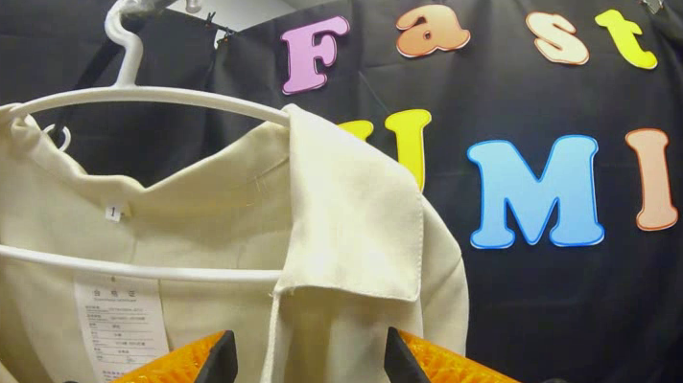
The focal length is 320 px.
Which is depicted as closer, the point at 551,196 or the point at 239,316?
the point at 239,316

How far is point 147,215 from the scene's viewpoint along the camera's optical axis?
17.2 centimetres

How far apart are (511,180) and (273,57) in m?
0.933

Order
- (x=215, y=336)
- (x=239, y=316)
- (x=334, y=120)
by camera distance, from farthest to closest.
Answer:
(x=334, y=120)
(x=239, y=316)
(x=215, y=336)

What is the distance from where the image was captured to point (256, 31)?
1.109m

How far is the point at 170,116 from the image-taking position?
3.490ft

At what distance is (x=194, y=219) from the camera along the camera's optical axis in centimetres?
17.9

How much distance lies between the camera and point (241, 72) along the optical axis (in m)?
1.106

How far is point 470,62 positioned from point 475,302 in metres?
0.707

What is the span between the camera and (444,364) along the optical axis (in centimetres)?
10.4

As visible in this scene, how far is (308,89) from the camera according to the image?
3.151ft

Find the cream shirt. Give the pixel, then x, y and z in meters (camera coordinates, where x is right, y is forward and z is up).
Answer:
[222, 225], at (-0.074, 0.179, -0.024)

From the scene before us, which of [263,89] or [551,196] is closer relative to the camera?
[551,196]

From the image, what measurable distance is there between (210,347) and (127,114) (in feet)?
4.107

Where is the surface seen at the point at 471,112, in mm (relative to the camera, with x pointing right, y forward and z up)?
(337, 718, 232)

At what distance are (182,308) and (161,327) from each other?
23 millimetres

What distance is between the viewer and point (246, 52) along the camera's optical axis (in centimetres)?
111.2

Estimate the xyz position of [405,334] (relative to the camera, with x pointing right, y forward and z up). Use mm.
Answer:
(34, 136, -80)

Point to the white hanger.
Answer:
(153,99)
